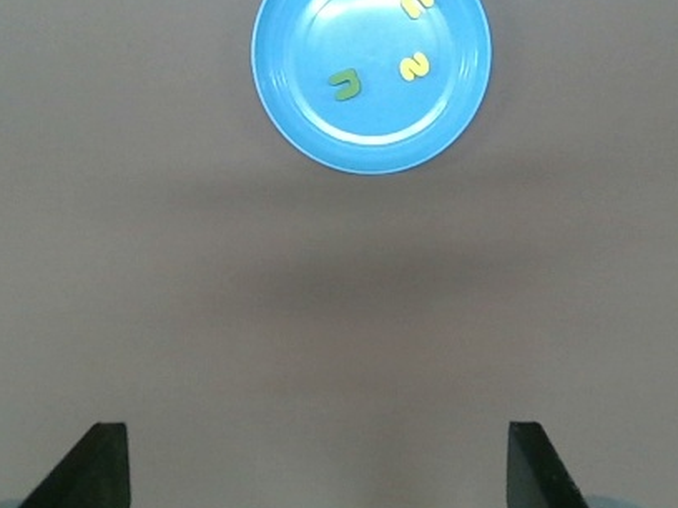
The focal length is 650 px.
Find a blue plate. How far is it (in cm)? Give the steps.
Pixel: (373, 45)
Edge pixels: (251, 53), (489, 53)
Apparent size = 489 - 251 = 238 px
Actual size ≈ 19.6 cm
Distance = focal length × actual size / apparent size = 650 × 19.6 / 238 = 53.5 cm
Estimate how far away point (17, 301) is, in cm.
61.1
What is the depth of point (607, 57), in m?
0.549
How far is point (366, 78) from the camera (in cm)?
55.3
